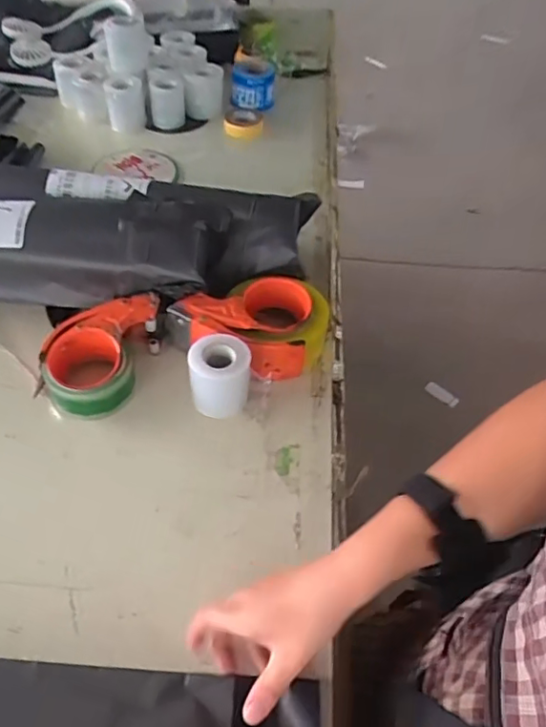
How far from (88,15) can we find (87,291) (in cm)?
96.7

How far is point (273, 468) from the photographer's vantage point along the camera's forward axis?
0.580m

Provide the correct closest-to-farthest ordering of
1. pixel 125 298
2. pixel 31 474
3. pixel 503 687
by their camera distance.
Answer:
pixel 503 687 → pixel 31 474 → pixel 125 298

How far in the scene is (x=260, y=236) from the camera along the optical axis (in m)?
0.743

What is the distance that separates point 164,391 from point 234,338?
0.104 metres

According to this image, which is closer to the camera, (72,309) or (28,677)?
(28,677)

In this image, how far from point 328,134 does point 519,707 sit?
1.012 metres

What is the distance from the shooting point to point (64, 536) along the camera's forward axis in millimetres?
506

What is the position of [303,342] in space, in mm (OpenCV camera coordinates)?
(31, -20, 631)

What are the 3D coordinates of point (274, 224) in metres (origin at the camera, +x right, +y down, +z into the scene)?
(-0.001, -0.171, 0.747)

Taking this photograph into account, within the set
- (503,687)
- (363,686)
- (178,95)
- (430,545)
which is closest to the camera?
(503,687)

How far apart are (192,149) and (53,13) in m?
0.710

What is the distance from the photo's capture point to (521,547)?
1.459 ft

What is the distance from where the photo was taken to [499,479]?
397 millimetres

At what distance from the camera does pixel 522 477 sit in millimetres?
392

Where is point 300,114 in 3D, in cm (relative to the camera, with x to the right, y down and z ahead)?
(4.4, -44.1, 109.5)

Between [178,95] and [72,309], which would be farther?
[178,95]

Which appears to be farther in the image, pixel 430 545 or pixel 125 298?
pixel 125 298

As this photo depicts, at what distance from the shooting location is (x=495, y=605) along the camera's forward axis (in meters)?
0.426

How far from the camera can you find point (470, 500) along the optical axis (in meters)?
0.395

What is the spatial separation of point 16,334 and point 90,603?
0.360 meters

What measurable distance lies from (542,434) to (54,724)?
40.2cm

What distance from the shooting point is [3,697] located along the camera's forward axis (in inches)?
15.25
